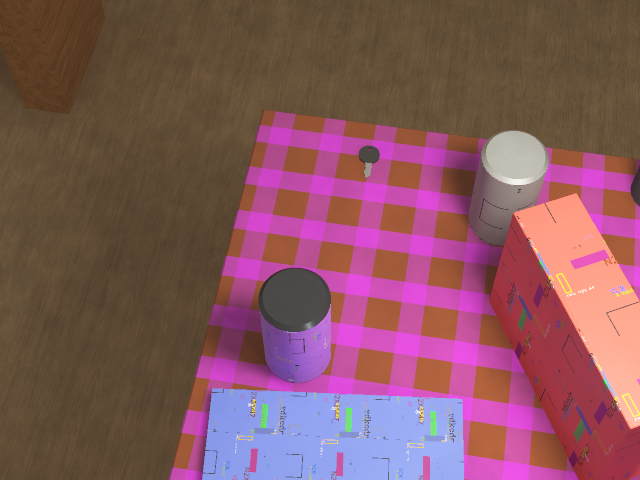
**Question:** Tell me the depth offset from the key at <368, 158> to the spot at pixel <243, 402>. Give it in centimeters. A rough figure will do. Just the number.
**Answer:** -16

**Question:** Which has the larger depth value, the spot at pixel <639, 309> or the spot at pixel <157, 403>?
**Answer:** spot at pixel <157, 403>

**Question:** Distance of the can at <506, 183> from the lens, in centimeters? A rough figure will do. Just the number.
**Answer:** 101

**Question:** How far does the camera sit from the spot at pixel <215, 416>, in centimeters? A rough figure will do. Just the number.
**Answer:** 100

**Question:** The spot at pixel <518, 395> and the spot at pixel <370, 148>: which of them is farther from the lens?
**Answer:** spot at pixel <370, 148>

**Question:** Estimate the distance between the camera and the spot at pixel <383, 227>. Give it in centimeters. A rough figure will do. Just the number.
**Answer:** 112

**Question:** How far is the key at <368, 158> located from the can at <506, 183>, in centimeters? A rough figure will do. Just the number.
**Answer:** 21

